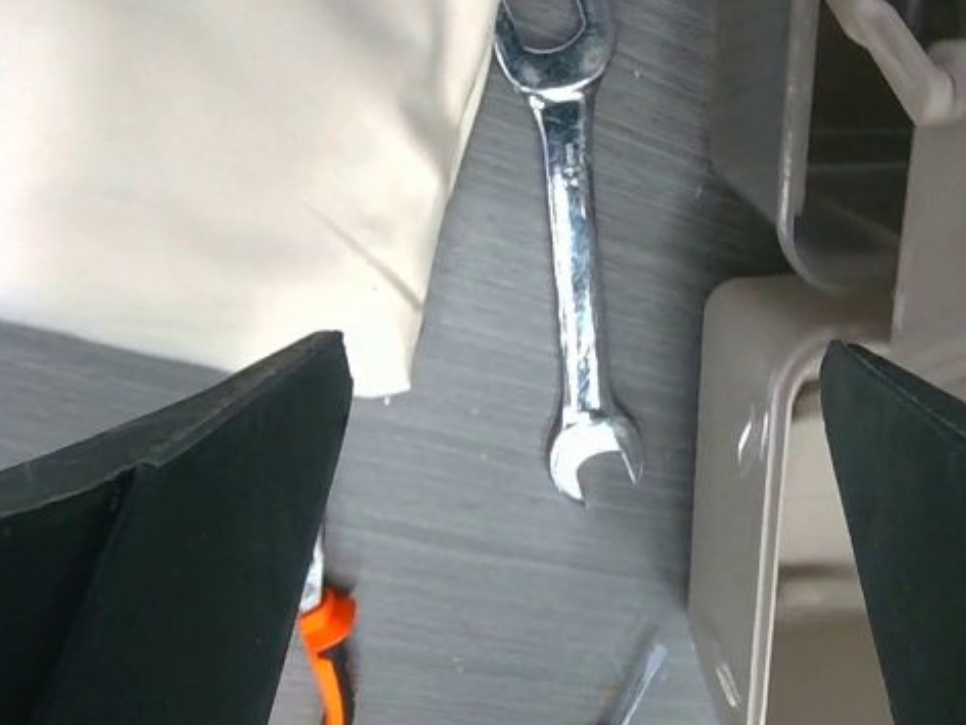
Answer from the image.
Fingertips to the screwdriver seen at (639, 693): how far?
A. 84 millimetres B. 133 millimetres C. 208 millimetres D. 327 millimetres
D. 327 millimetres
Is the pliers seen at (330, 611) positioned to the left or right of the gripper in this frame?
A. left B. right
A. left
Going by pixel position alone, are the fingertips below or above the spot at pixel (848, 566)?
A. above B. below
A. above
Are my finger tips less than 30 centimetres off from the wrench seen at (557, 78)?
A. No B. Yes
B. Yes
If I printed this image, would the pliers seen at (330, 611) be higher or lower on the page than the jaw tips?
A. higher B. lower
B. lower
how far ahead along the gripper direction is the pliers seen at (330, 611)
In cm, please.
1.7 centimetres
